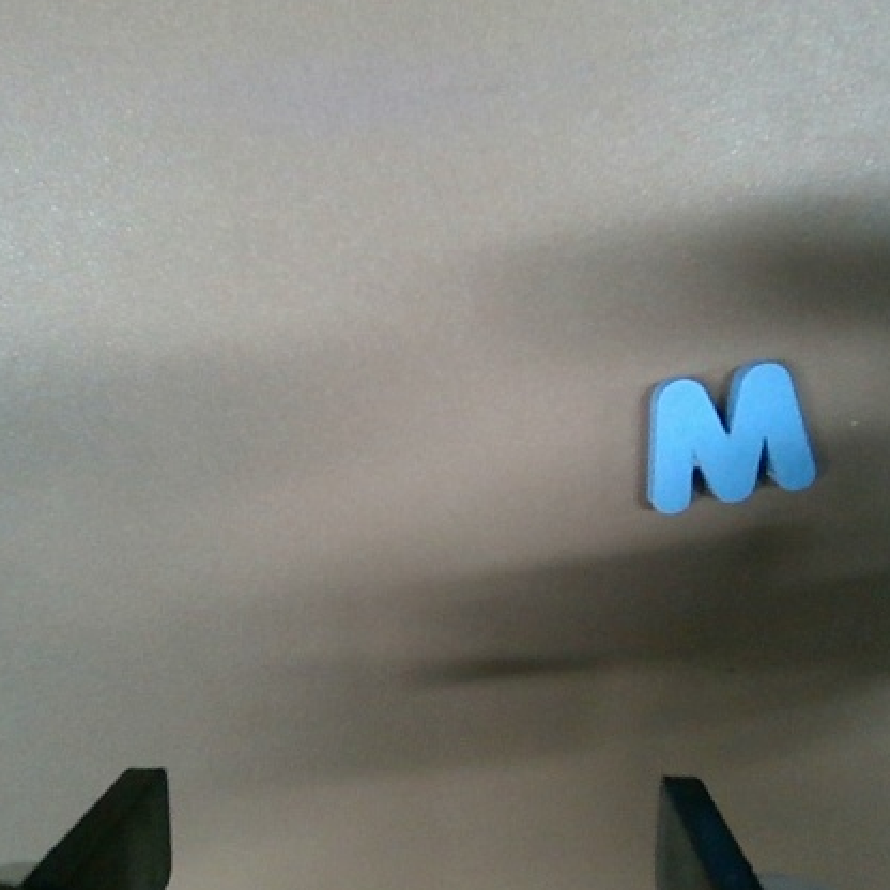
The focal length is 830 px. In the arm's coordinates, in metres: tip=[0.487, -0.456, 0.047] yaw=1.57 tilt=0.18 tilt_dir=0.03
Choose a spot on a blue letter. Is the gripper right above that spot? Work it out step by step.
Blue letter: pixel (766, 431)
Going straight down, the gripper lands at: (425, 686)
Gap right in the image ~ 0.082 m
Gap up in the image ~ 0.067 m
Image right, in the arm's axes = (cos(yaw), sin(yaw)) = (cos(1.57), sin(1.57)) = (0.001, 1.000)
Image up, in the arm's axes = (-sin(yaw), cos(yaw)) = (-1.000, 0.001)
Move = gap right * image right + gap up * image up = 0.082 * (0.001, 1.000) + 0.067 * (-1.000, 0.001) = (-0.067, 0.082) m
New position = tip + move = (0.487, -0.456) + (-0.067, 0.082) = (0.420, -0.374) m
Distance to move = sqrt((-0.067)**2 + 0.082**2) = 0.106 m
Lined up (within 0.02 m)? 0.106 >= 0.02, so no
